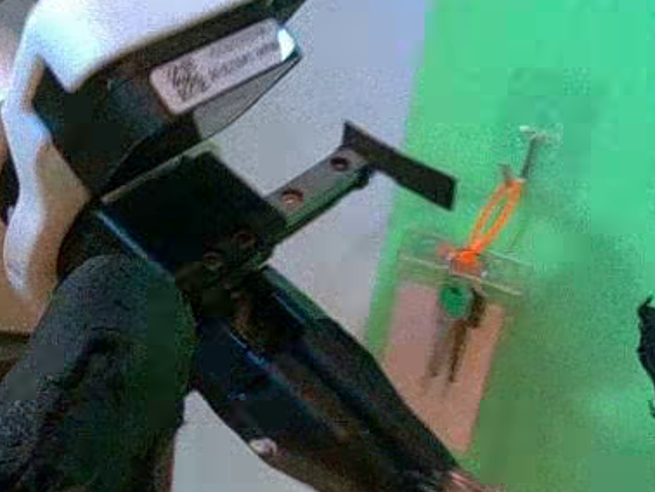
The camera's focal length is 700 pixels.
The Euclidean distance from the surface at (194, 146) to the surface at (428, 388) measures 7.9 in.
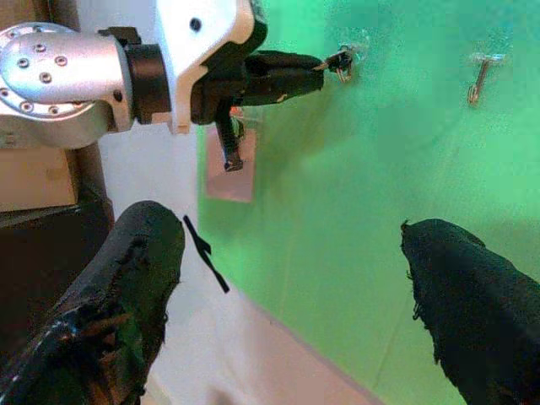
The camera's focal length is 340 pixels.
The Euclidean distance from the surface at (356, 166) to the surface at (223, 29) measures 6.3 in.
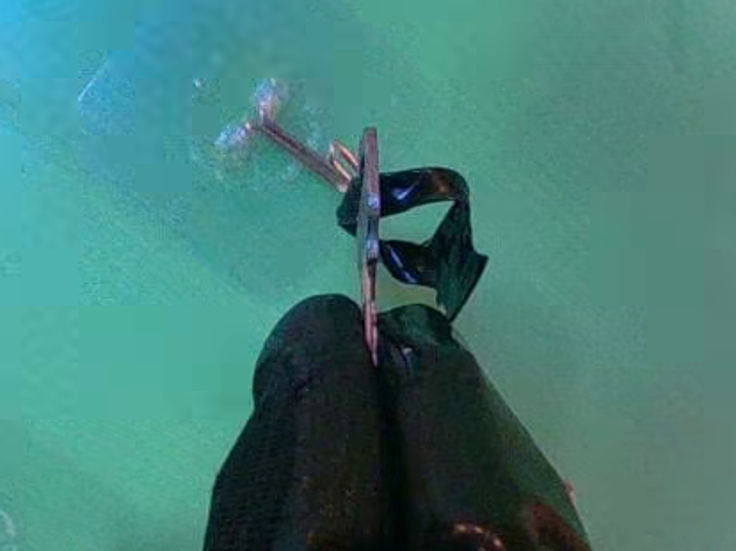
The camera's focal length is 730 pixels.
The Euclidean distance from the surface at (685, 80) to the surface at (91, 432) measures 5.2 in.
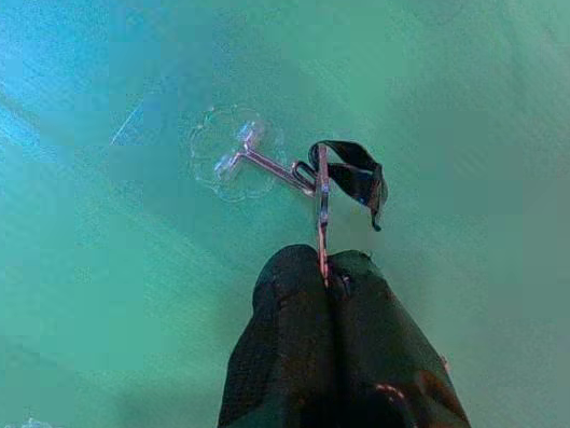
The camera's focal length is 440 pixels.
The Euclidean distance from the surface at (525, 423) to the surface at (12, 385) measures 6.3 in.
